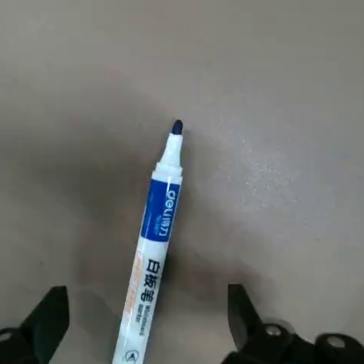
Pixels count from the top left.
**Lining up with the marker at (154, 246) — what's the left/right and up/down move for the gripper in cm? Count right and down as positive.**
0.3, -2.7

